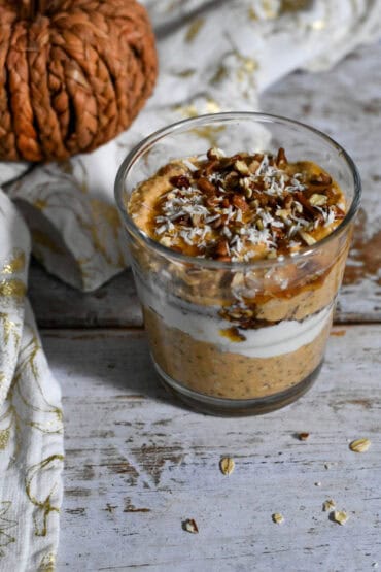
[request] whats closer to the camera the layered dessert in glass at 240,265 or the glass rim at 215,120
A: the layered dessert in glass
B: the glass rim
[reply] A
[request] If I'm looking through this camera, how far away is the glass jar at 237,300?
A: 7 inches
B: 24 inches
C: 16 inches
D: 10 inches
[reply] C
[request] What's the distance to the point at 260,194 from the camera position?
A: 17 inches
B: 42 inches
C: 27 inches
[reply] A
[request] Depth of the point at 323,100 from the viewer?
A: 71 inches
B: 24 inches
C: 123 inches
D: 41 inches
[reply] B
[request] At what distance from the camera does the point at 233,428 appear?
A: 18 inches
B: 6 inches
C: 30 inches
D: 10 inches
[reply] A
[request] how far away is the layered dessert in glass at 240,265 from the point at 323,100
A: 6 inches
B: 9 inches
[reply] B
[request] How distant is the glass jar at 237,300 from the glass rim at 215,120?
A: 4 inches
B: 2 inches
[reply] A
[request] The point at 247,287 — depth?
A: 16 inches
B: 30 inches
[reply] A
